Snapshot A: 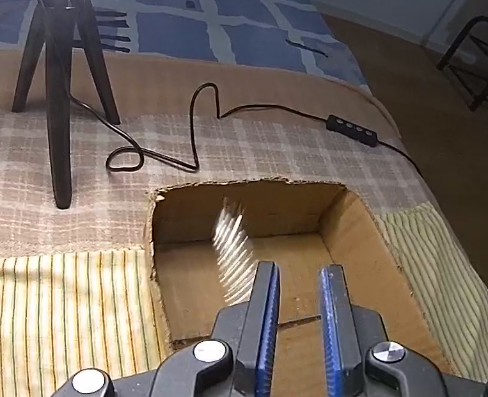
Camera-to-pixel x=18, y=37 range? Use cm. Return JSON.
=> {"value_cm": 42.0}
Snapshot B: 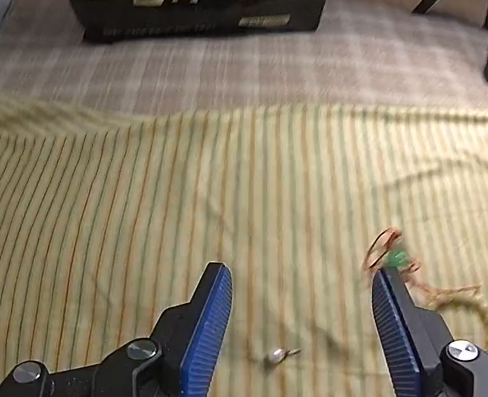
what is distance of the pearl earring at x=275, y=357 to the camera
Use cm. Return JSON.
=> {"value_cm": 20.4}
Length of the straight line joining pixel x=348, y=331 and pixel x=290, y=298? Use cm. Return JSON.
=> {"value_cm": 3.9}
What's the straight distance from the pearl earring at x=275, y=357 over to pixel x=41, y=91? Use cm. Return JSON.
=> {"value_cm": 28.3}
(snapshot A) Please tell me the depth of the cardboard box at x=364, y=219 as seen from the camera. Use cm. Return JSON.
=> {"value_cm": 30.9}
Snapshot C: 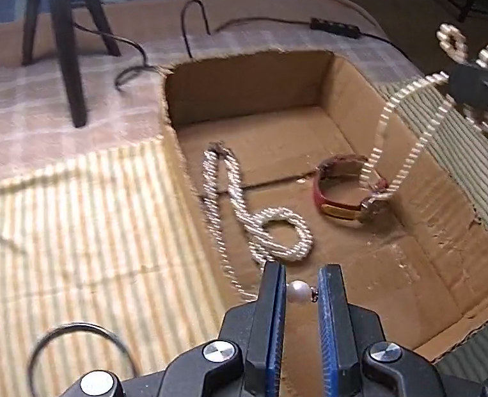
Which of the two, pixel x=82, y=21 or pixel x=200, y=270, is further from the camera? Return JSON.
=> {"value": "pixel x=82, y=21"}
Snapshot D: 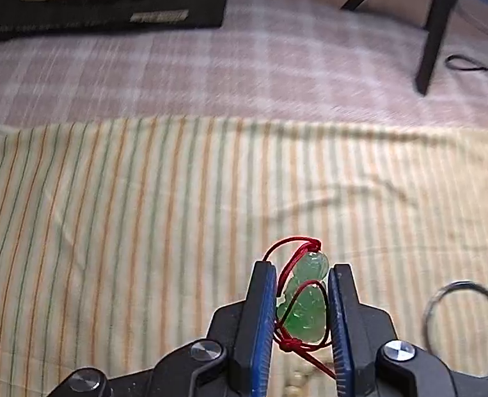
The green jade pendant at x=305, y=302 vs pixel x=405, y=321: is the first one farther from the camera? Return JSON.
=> {"value": false}
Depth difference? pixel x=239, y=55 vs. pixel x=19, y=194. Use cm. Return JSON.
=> {"value_cm": 8.6}
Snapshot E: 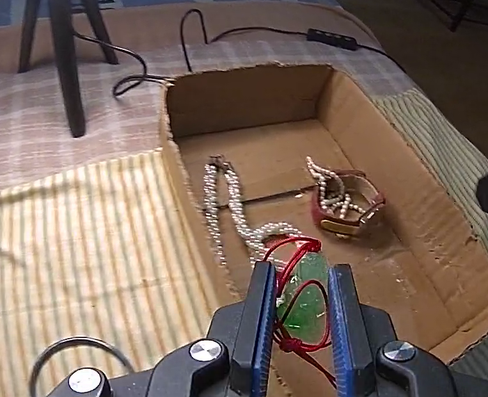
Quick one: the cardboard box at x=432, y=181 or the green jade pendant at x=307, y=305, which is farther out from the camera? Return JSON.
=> {"value": "cardboard box"}
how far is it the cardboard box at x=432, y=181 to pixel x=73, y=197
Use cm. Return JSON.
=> {"value_cm": 27.4}
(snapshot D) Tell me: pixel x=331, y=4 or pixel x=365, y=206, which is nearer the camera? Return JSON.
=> {"value": "pixel x=365, y=206"}
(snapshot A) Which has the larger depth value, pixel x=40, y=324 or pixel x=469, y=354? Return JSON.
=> {"value": "pixel x=469, y=354"}
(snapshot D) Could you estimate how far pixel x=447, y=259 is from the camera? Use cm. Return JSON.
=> {"value_cm": 23.6}
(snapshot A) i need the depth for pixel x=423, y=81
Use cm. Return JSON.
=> {"value_cm": 155.2}
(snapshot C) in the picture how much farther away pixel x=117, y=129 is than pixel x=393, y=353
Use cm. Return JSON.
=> {"value_cm": 25.6}
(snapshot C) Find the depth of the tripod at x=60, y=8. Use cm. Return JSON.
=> {"value_cm": 27.6}
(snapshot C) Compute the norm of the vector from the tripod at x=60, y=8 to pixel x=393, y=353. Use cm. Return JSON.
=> {"value_cm": 33.3}
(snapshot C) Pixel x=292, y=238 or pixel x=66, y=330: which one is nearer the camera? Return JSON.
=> {"value": "pixel x=66, y=330"}
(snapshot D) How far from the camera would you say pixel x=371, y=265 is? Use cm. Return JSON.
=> {"value_cm": 22.8}
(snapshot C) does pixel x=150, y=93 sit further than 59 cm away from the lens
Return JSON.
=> {"value": false}
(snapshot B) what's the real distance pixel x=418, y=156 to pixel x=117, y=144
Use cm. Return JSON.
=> {"value_cm": 22.3}
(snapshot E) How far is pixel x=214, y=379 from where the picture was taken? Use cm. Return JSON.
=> {"value_cm": 7.7}
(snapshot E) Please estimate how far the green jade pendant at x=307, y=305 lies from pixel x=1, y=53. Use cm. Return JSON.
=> {"value_cm": 44.1}
